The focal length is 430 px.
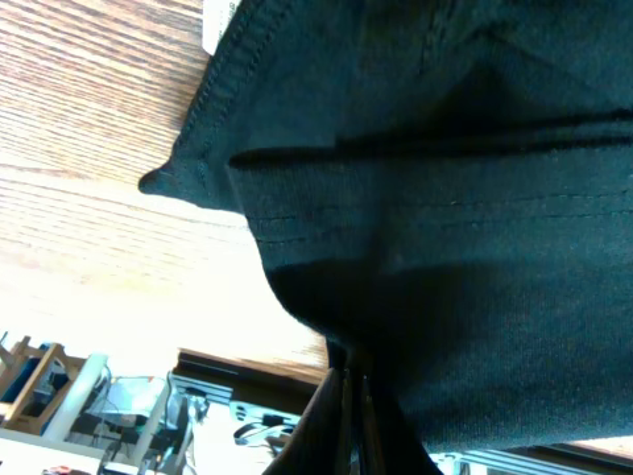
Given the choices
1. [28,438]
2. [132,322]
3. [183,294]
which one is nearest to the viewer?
[183,294]

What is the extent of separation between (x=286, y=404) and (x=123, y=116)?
25.9 centimetres

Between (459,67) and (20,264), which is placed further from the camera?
(20,264)

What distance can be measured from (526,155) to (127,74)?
5.48 inches

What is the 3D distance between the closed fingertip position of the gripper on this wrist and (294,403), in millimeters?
275

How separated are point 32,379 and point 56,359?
0.142m

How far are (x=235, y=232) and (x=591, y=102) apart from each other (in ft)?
0.523

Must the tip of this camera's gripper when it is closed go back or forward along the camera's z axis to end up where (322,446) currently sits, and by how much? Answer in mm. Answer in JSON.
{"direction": "back", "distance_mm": 34}

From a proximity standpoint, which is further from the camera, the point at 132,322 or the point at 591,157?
the point at 132,322

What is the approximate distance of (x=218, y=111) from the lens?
0.446 feet

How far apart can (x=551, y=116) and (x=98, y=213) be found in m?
0.213

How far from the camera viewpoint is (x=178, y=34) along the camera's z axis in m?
0.138

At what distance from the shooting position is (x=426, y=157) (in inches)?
5.54

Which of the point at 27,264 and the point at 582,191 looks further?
the point at 27,264

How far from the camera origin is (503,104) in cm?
13.0

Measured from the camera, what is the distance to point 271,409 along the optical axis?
352 millimetres

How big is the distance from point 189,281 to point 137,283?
0.133ft

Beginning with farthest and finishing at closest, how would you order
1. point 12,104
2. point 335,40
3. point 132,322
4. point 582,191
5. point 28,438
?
point 28,438, point 132,322, point 12,104, point 582,191, point 335,40

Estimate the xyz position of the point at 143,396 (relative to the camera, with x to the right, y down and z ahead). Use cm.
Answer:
(-115.0, 106.5, 297.2)

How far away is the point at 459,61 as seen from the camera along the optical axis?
120mm

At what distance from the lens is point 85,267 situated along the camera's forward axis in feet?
0.924

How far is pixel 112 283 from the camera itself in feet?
0.960

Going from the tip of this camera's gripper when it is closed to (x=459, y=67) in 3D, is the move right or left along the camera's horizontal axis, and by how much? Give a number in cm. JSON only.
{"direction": "right", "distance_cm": 3.4}

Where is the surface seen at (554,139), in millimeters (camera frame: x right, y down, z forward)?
(77, -32, 132)

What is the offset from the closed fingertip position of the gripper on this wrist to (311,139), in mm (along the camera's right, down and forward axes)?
(-10, -67, 50)

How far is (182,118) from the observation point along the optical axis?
0.541 feet

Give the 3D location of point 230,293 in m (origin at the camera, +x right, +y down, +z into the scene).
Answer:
(-0.052, 0.034, 0.268)
